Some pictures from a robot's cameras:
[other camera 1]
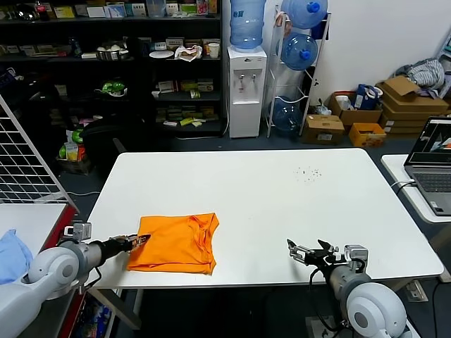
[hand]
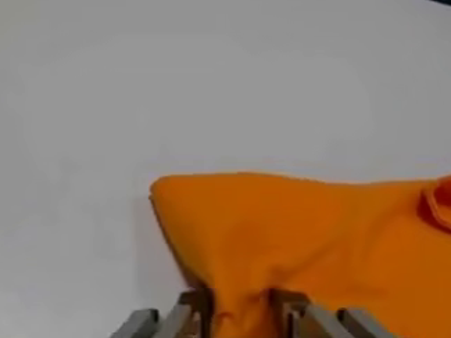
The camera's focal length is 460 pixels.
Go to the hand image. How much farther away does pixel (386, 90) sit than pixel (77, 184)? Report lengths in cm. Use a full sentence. Relative to the camera, pixel (386, 90) is deeper than pixel (77, 184) by 18.1 centimetres.
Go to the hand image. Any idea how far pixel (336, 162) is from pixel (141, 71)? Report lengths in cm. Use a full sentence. In the real scene, pixel (336, 162) and pixel (141, 71) are separated by 16.7 centimetres, point to point.
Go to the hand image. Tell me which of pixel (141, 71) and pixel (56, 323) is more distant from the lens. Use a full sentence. Of pixel (141, 71) and pixel (56, 323), the one farther from the camera is pixel (141, 71).
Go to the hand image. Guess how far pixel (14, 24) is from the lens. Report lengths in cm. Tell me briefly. Pixel (14, 24) lies at roughly 34.3 centimetres from the camera.
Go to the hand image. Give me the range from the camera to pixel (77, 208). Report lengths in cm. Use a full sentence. The distance between the camera and pixel (77, 208) comes out to 26.1 centimetres.
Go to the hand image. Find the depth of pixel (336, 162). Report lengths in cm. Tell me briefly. Pixel (336, 162) sits 36.0 centimetres from the camera.
